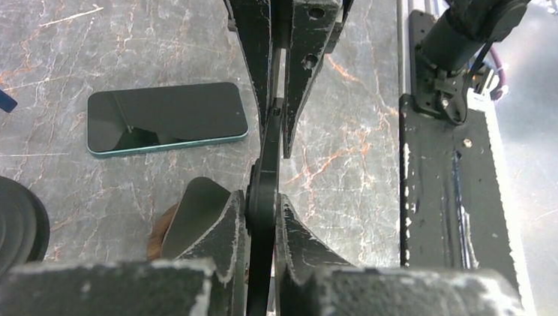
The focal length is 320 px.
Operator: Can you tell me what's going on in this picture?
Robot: Seen from the wrist camera, dark gripper fingers close around a long black object, with another set of black fingers reaching in from the top, above a grey marble-patterned table that has a phone-like device lying on it and a black rail on the right.
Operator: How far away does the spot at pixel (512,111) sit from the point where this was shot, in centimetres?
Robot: about 43.9 centimetres
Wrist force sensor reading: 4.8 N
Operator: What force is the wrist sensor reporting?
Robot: 4.8 N
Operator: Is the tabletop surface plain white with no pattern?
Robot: No, it is grey with a veined, marble-like pattern.
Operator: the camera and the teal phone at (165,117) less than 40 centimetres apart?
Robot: yep
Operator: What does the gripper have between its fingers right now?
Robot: It appears to be gripping a long, narrow black object.
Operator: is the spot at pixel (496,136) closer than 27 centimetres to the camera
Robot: nope
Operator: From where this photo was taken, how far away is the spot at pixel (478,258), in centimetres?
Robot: about 31.5 centimetres
